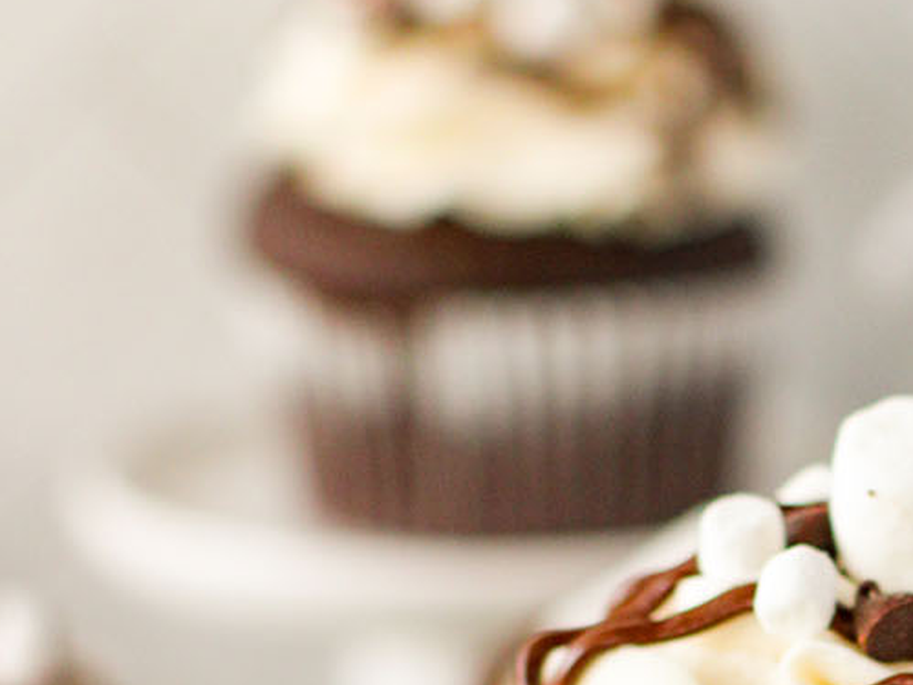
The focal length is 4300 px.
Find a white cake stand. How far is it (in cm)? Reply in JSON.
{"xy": [337, 599], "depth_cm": 56.2}
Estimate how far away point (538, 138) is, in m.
0.568
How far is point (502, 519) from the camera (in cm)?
60.0
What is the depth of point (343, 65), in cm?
57.4
